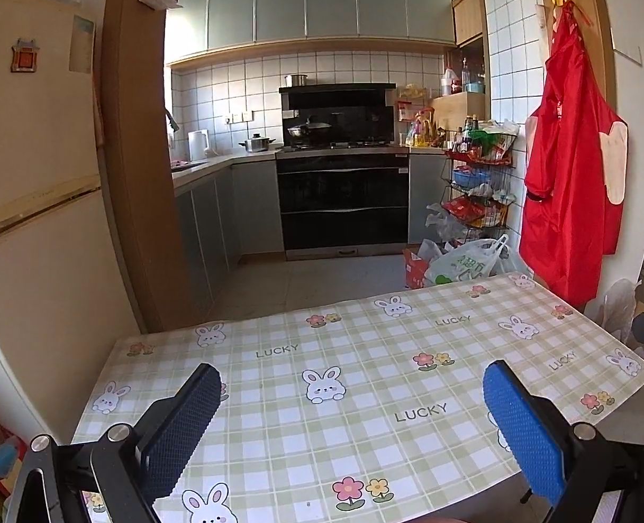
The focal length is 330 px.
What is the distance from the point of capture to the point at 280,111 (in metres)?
2.529

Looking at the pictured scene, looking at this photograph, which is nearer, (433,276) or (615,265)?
(615,265)

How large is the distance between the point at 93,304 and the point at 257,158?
166.1 cm

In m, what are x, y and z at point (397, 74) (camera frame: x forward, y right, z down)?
(2.383, 0.603, -1.596)

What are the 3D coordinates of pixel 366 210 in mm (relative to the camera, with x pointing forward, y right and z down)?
(2295, 314, -364)

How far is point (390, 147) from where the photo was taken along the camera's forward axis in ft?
6.932

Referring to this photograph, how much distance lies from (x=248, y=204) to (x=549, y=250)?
1890 mm

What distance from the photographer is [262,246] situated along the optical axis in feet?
7.846

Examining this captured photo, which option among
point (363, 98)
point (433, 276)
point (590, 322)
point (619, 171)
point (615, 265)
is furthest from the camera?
point (363, 98)

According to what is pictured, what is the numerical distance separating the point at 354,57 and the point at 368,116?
1.818 ft

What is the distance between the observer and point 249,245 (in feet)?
7.833

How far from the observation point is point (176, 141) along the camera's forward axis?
8.034 ft

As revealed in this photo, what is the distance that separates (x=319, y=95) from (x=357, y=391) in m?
2.394

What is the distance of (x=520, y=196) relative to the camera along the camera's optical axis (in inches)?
58.91

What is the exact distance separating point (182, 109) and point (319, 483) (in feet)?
9.714

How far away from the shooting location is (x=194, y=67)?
90.53 inches

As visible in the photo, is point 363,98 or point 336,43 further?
point 363,98

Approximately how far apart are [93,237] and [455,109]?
7.081 feet

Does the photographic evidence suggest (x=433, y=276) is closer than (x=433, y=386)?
No

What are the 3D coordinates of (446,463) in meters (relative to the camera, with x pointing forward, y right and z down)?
(0.380, 0.175, 0.294)

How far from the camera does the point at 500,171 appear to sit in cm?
158.4

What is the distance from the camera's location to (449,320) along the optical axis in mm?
728

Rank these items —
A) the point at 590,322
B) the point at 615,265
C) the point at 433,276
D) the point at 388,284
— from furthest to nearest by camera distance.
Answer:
the point at 388,284 → the point at 433,276 → the point at 615,265 → the point at 590,322
